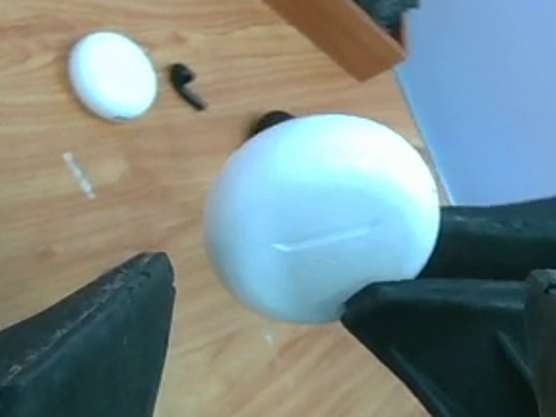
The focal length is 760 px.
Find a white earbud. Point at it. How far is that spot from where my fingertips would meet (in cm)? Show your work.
Where the fingertips would meet: pixel (343, 281), depth ≈ 14.9 cm
White earbud: pixel (324, 204), depth ≈ 14.7 cm
Forward = object depth - fingertip depth = 14.7 - 14.9 = -0.2 cm
Right of the fingertips ≈ -0.4 cm
Down from the fingertips ≈ -1.5 cm
Straight-line distance = sqrt(forward^2 + right^2 + down^2) = sqrt((-0.2)^2 + (-0.4)^2 + (-1.5)^2) = 1.6 cm
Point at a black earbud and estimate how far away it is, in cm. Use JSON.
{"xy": [183, 74], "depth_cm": 45.4}
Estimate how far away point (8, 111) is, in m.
0.359
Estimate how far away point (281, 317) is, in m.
0.161
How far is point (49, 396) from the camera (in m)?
0.092
